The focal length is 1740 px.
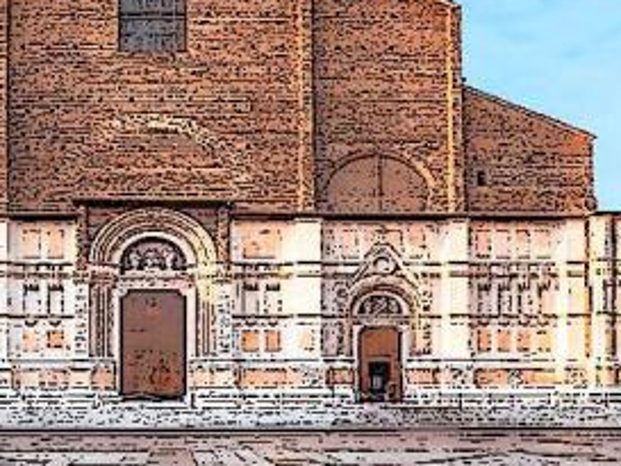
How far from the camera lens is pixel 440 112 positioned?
1912 inches

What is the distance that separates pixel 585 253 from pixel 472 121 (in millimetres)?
4735

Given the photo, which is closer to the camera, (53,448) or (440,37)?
(53,448)

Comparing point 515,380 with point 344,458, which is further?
point 515,380

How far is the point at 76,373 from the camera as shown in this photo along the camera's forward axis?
46.1 meters

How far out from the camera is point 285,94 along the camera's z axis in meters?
48.0

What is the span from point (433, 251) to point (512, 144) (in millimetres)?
3782

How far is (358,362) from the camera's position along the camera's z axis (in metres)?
48.1

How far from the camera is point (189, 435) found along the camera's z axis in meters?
37.0

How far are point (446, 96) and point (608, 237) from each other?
5809mm

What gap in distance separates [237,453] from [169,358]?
2077 centimetres

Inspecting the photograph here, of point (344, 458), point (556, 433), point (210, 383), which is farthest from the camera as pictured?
point (210, 383)

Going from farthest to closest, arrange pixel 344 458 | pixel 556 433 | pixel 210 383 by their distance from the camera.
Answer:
pixel 210 383, pixel 556 433, pixel 344 458

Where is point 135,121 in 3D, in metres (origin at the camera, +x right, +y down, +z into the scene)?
(-4.82, -3.06, 47.60)

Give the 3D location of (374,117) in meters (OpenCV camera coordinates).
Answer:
(1.76, -3.23, 48.49)

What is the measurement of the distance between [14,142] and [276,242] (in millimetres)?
7664

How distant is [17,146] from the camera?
47057 millimetres

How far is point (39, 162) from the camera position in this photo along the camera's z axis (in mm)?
47204

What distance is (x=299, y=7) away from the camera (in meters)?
48.4

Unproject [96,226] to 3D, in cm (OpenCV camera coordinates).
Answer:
(-577, -17, 4674)

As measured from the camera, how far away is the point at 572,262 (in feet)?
159

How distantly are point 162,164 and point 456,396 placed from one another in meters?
10.1

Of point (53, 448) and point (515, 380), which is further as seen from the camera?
point (515, 380)
